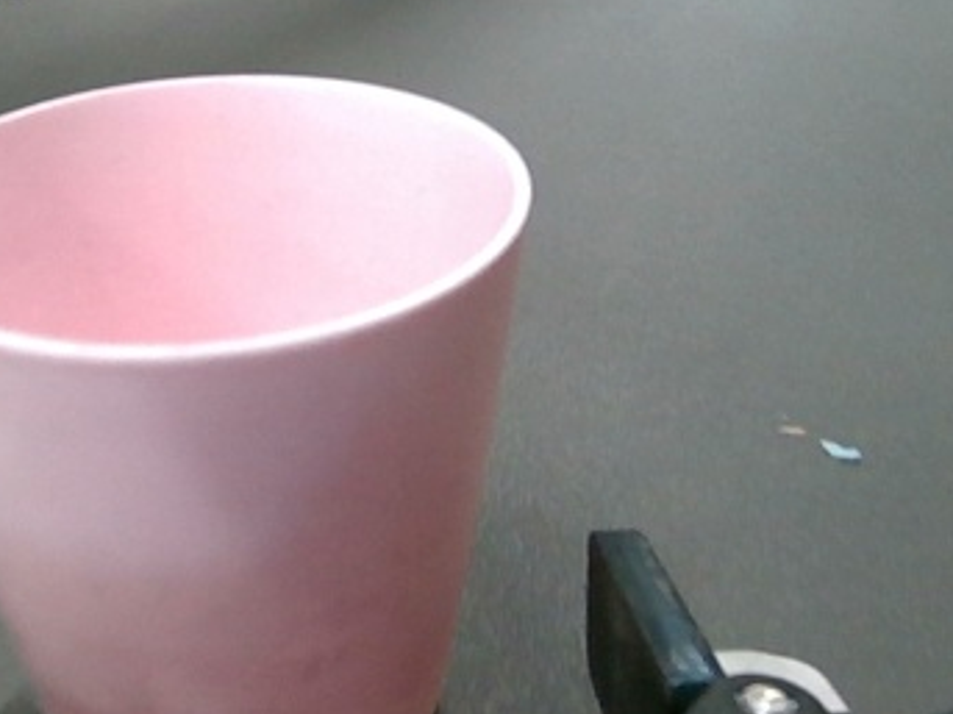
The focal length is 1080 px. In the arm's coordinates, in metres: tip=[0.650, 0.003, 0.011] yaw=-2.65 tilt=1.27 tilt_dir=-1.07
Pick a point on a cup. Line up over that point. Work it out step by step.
Cup: at (204, 440)
Where the gripper would land: (286, 643)
Offset right in the image ≈ 0.000 m
Offset up in the image ≈ -0.047 m (as if seen from straight overhead; perspective puts the point's pixel above the landing spot)
Image right, in the arm's axes = (cos(yaw), sin(yaw)) = (cos(-2.65), sin(-2.65)) = (-0.882, -0.472)
Image up, in the arm's axes = (-sin(yaw), cos(yaw)) = (0.472, -0.882)
Move = offset right × image right + offset up × image up = 0.000 × (-0.882, -0.472) + (-0.047) × (0.472, -0.882) = (-0.022, 0.041) m
New position = tip + move = (0.650, 0.003) + (-0.022, 0.041) = (0.628, 0.044) m
Length of the move = √((-0.022)² + 0.041²) = 0.047 m
Lined up to begin with (within 0.02 m)? 0.047 ≥ 0.02, so no
